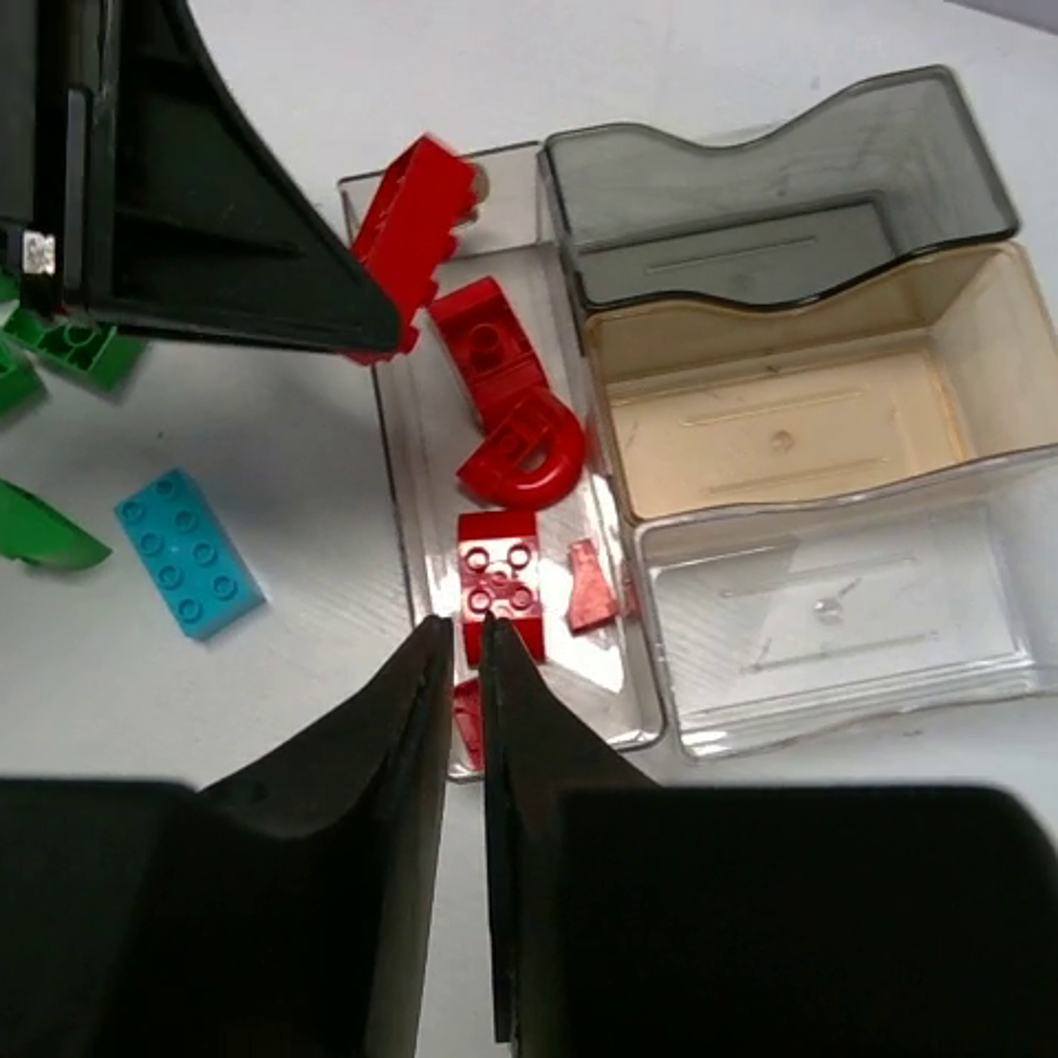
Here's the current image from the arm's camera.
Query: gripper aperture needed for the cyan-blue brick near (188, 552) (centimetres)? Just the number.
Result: 3.4
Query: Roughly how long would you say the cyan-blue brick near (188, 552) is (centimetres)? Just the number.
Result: 6.7
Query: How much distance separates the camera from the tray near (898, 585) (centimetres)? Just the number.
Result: 34.5
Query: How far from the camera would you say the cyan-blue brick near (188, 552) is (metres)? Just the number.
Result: 0.343
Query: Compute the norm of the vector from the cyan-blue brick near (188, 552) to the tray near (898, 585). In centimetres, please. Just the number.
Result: 28.4
